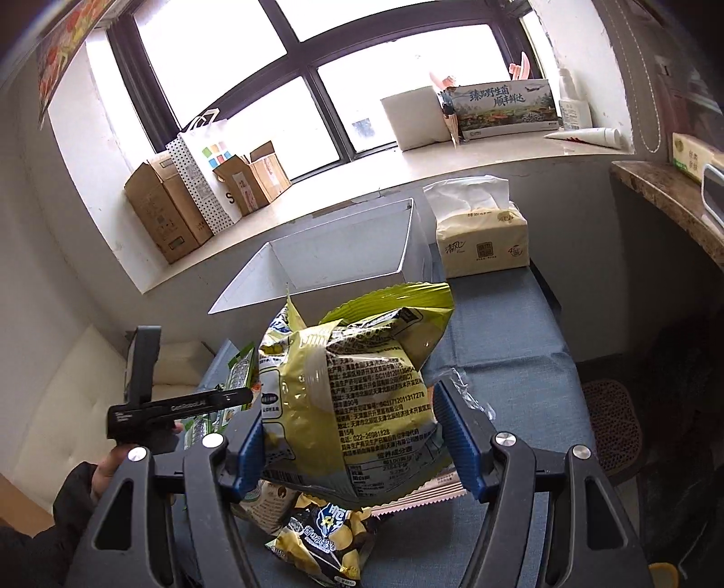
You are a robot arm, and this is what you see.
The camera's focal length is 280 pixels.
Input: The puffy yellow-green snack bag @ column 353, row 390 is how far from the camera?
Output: 3.4 inches
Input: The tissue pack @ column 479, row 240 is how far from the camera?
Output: 13.7 inches
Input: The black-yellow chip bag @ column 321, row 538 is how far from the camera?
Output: 6.9 inches
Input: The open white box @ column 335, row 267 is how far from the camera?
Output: 19.7 inches
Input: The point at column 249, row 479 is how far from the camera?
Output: 2.6 inches
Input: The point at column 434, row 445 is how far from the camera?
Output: 3.4 inches
